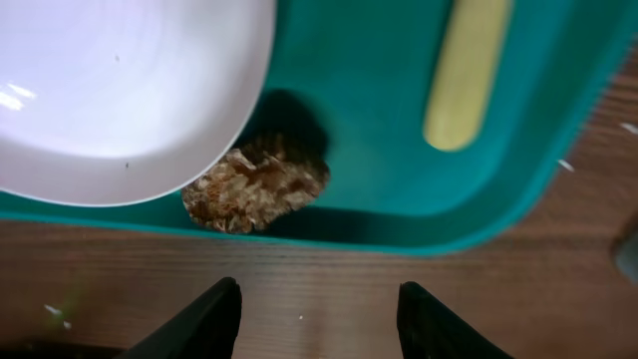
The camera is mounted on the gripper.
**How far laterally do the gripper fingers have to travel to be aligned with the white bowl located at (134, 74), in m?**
left by 0.075 m

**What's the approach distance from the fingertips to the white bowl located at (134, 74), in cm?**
roughly 6.5 cm

